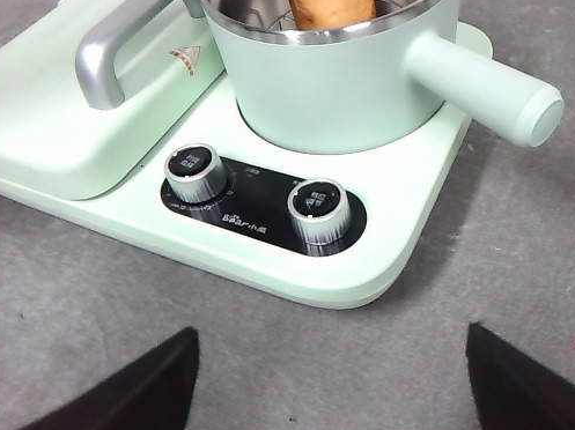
Which has more distance from the camera: the steamer @ 338,71 or the point at 193,118? Reply in plain English.
For the point at 193,118 versus the steamer @ 338,71, the deeper object is the point at 193,118.

Looking at this photo, what's the depth of the point at 35,370 in centimeters? Reply in plain English.
The image puts the point at 35,370 at a depth of 33.7 cm.

Need depth of the point at 493,400 from the camera. (Unit: centimeters) Reply in plain English.
In this image, the depth of the point at 493,400 is roughly 10.0 cm.

Along the viewing direction, how far away is the point at 22,310 in centimeters? Reply in plain English.
Looking through the camera, the point at 22,310 is about 36.9 cm away.

Determine whether the point at 24,347 or the point at 353,235 is closer to the camera. Reply in plain English.
In the comparison between the point at 24,347 and the point at 353,235, the closer to the camera is the point at 353,235.

The point at 356,148: more than 20 cm from the lens or not? Reply YES or NO.
YES

